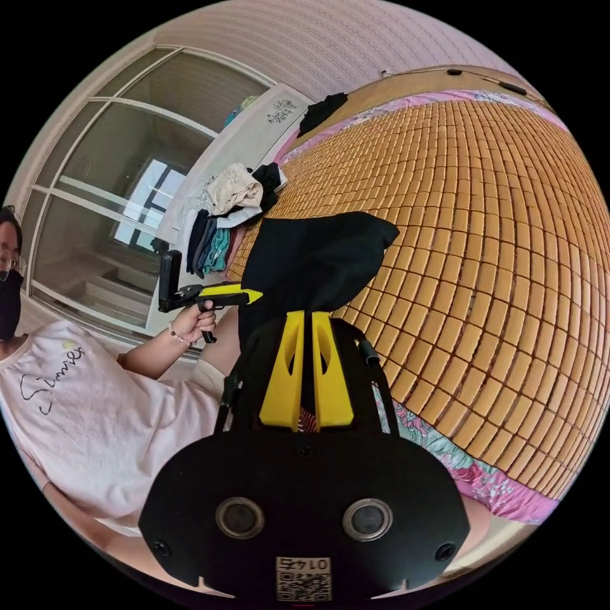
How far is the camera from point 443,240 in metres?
0.219

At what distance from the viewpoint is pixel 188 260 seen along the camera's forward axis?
0.873 metres

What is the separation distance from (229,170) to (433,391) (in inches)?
44.14

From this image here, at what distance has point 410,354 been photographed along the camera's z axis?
22.0 cm

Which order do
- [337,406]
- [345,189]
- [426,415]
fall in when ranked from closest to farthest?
[337,406], [426,415], [345,189]

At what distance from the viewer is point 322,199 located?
0.504 meters

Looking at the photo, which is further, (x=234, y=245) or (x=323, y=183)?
(x=234, y=245)

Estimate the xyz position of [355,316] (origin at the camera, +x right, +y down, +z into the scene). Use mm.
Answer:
(84, 6, 304)

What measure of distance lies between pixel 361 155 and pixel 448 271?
506 mm

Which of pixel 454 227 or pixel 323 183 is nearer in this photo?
pixel 454 227

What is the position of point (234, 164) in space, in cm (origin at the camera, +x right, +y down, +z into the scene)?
(-36.6, -74.7, 68.2)

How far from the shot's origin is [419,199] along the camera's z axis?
0.866 ft

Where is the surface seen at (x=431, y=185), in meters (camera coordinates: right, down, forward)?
(0.248, -0.254, 0.251)

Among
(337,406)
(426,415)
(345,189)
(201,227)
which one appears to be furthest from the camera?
(201,227)

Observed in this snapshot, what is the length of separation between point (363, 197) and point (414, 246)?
21.1cm

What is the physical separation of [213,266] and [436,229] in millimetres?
1046

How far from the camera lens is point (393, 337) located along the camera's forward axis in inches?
9.63

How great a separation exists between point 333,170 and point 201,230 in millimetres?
742

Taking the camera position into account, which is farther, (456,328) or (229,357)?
(229,357)

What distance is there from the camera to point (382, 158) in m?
0.365

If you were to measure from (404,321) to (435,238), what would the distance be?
147mm

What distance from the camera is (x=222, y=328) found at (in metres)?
0.579

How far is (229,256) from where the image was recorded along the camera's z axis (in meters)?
0.983
